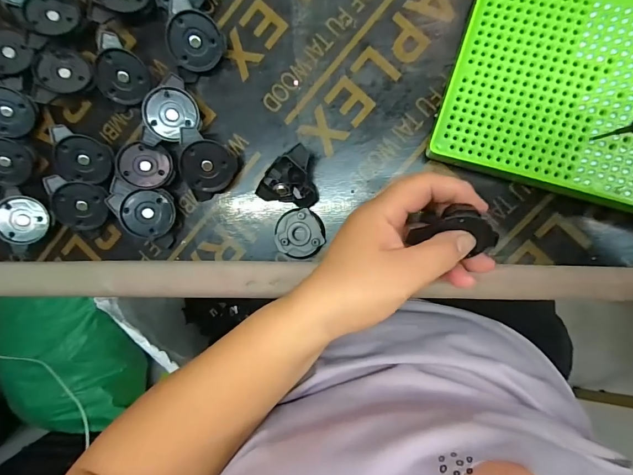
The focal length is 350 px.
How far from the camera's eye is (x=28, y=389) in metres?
0.854

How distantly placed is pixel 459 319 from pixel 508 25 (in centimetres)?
25.3

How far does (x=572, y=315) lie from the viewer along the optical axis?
1006mm

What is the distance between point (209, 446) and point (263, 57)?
305 millimetres

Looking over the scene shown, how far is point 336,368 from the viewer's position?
0.302m

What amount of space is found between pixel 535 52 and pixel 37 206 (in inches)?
16.93

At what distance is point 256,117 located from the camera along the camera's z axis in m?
0.301

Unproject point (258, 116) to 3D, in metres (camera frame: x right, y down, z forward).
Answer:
(-0.050, -0.103, 0.301)

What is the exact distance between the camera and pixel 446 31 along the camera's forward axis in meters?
0.270

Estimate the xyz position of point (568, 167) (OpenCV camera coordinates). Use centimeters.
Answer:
(18.4, -5.1, 25.5)

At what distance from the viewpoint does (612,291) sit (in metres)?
0.257

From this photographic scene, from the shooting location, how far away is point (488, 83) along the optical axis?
0.853 feet

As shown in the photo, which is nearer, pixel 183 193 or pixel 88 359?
pixel 183 193

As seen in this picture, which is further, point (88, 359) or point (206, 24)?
point (88, 359)

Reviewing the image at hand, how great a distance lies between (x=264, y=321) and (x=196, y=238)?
114mm

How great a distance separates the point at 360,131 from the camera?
0.945ft

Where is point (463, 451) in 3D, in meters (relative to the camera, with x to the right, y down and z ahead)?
(0.083, 0.121, 0.197)

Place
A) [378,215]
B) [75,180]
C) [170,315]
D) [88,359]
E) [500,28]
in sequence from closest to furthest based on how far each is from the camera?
[378,215] < [500,28] < [75,180] < [170,315] < [88,359]

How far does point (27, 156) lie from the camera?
1.066 ft

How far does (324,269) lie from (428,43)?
0.644ft

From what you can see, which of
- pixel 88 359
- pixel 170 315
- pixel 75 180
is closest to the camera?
pixel 75 180

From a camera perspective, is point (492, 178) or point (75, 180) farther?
point (75, 180)

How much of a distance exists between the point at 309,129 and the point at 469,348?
233 millimetres
